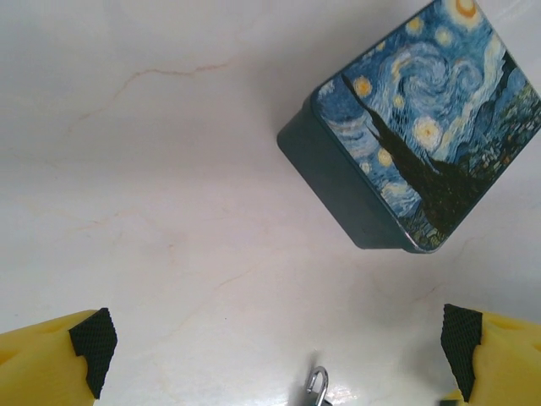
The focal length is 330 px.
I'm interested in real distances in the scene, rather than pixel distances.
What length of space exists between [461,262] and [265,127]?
221 mm

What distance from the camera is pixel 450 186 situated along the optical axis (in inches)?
8.72

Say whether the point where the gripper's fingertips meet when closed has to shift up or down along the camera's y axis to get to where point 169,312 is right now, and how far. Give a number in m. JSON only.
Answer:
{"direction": "down", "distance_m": 0.041}

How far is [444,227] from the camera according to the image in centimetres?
21.5

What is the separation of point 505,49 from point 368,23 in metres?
0.12

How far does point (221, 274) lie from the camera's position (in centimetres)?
24.3

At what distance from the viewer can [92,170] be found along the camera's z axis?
0.23 metres

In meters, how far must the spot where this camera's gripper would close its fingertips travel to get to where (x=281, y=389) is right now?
0.18

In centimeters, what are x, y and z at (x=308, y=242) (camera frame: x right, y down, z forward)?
(3.0, 3.2, 26.6)

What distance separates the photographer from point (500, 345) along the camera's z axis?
71mm

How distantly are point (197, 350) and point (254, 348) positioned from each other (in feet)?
0.13

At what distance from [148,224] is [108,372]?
0.10 m

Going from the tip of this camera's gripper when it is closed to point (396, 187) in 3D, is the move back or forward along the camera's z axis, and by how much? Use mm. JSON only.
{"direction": "forward", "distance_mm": 116}

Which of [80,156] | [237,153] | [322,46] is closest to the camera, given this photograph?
[80,156]

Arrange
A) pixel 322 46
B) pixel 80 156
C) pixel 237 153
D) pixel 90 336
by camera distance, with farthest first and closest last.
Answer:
pixel 322 46 > pixel 237 153 > pixel 80 156 > pixel 90 336

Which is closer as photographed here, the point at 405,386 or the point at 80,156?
the point at 80,156

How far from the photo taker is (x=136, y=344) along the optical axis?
8.69 inches

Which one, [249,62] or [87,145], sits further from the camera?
[249,62]

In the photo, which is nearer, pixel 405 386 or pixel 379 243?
pixel 379 243

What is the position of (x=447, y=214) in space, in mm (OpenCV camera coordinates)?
(116, 8, 218)

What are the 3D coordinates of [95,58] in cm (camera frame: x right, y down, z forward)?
(-12.6, -10.3, 23.6)

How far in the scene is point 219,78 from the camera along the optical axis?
0.26 metres

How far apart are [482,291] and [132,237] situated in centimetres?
31.3

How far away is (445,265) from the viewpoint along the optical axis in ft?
0.99

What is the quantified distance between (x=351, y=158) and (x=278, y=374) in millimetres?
166

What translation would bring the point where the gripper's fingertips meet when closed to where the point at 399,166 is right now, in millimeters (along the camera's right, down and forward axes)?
(80, -58, 118)

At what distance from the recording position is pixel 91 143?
0.750 ft
